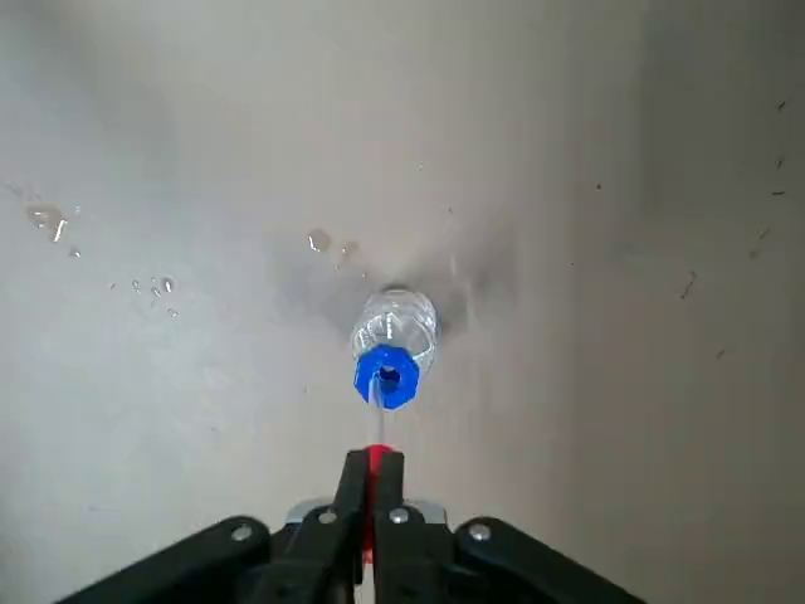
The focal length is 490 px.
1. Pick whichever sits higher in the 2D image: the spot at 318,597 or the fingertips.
The fingertips
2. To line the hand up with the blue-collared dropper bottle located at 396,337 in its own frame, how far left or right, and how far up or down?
Right 0.4 cm, then up 2.0 cm
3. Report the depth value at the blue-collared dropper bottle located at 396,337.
About 28.2 cm
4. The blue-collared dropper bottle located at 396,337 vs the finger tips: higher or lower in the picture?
Higher
